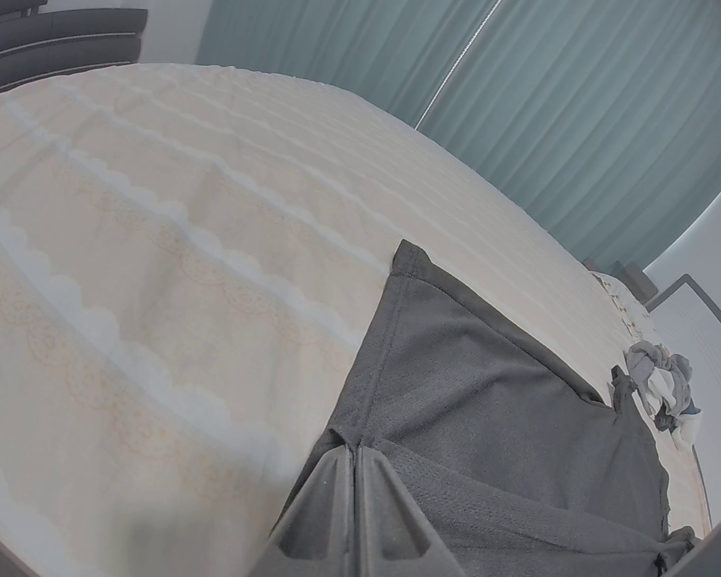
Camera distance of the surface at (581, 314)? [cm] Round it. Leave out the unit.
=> 48
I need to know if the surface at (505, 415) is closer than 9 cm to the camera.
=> No.
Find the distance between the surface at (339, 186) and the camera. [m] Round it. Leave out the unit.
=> 0.28
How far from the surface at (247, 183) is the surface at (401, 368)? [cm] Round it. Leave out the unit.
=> 19
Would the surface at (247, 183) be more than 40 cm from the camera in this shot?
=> No.
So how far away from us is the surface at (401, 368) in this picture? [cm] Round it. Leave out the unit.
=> 15
